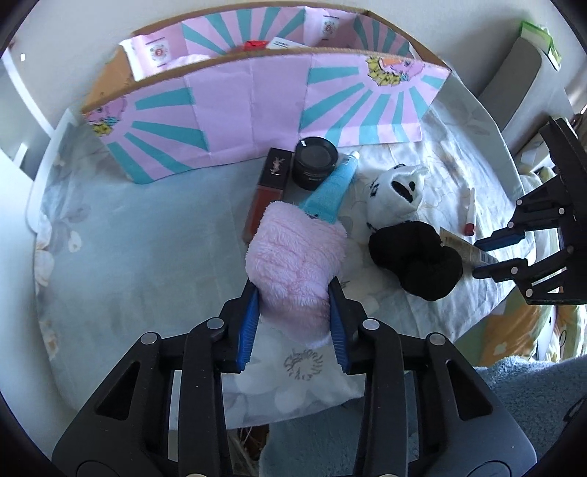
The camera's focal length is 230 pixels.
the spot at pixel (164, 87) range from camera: 11 cm.
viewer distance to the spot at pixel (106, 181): 18 cm.
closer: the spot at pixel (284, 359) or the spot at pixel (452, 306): The spot at pixel (284, 359).
